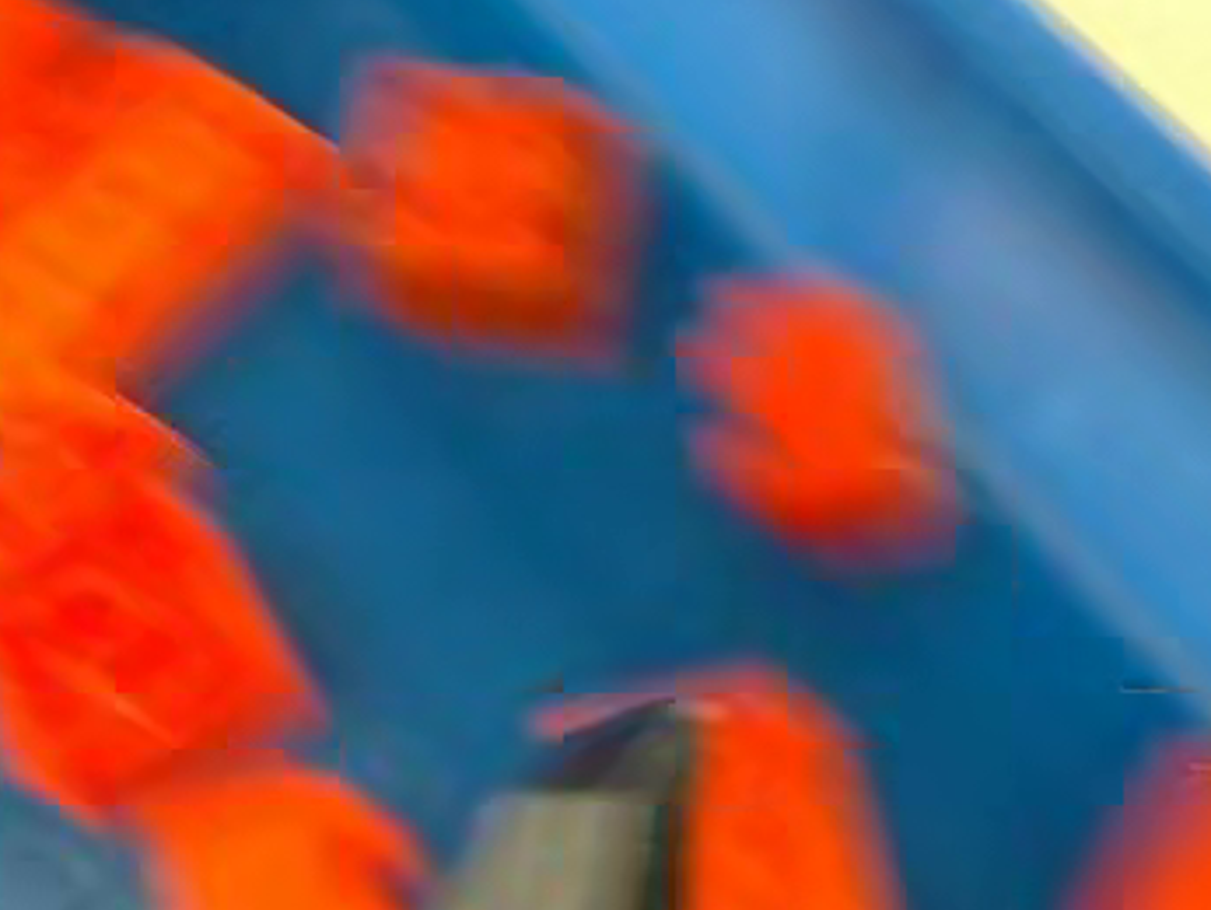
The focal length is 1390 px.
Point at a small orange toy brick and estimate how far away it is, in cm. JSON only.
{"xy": [495, 183], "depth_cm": 19.1}
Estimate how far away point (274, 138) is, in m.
0.20
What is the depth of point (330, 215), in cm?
19.2
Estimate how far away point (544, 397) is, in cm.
18.5
